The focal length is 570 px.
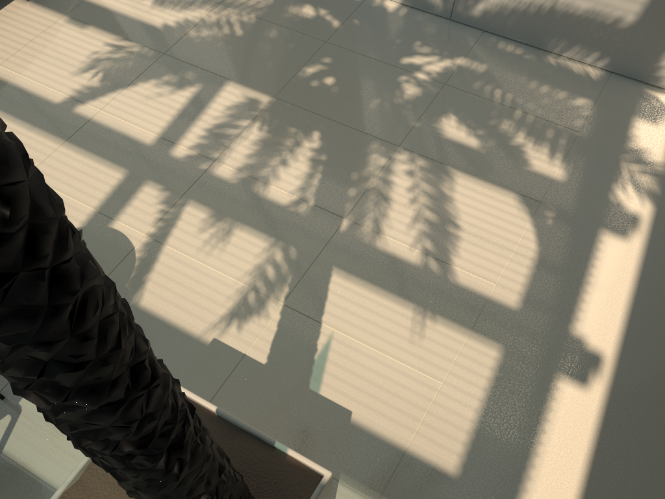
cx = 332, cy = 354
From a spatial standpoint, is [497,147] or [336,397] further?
[497,147]

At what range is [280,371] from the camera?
3.43 m

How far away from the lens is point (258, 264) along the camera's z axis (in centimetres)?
381

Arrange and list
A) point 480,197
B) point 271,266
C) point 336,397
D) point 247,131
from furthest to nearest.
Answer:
1. point 247,131
2. point 480,197
3. point 271,266
4. point 336,397

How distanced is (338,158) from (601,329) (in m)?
2.22

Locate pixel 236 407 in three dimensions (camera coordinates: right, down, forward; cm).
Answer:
(-57, 31, 333)

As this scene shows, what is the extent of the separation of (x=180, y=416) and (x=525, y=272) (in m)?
2.98

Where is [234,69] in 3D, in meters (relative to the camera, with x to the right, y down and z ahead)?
(-0.83, -2.39, 4.76)

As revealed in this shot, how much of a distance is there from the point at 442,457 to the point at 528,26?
383 cm

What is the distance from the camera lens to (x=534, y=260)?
3.80 metres

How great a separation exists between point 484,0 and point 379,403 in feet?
12.3

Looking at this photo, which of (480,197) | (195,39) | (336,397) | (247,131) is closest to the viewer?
(336,397)

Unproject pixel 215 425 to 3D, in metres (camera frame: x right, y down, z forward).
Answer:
(-0.54, 0.33, 2.63)

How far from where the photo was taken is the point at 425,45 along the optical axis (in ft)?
16.0

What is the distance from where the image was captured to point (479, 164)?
4210 mm

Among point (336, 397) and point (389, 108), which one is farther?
point (389, 108)

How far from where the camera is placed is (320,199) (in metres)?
4.07

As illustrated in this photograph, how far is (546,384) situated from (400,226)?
146 cm

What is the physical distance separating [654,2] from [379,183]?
2.49 meters

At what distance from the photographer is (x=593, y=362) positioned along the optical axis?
3436mm

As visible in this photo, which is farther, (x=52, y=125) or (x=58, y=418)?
(x=52, y=125)

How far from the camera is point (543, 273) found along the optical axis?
12.3ft

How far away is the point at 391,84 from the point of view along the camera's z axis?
4.65 metres
